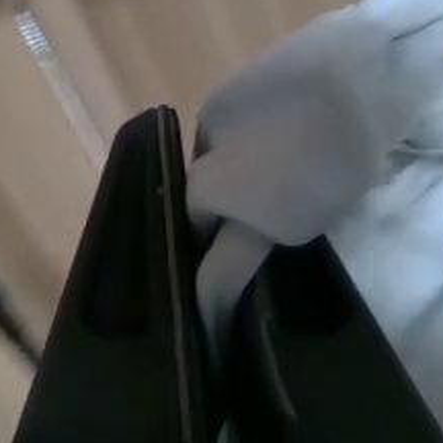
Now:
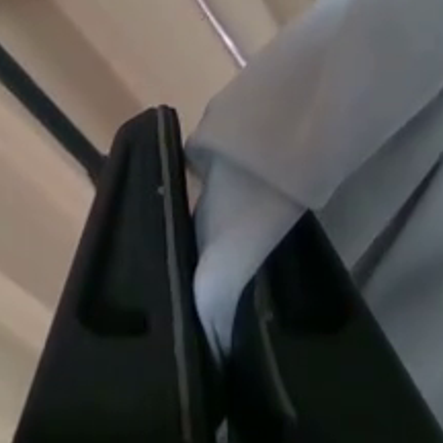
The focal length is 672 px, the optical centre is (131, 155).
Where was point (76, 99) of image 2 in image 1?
out of view
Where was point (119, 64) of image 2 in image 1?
out of view
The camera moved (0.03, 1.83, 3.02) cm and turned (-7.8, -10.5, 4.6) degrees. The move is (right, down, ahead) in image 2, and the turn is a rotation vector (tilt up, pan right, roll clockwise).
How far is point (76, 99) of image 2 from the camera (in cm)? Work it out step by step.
Match in image 1: out of view, so can't triangulate
Depth by eye ≈ 71.6 cm
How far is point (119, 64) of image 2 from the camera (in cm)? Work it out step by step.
Match in image 1: out of view, so can't triangulate
Depth by eye ≈ 71.6 cm
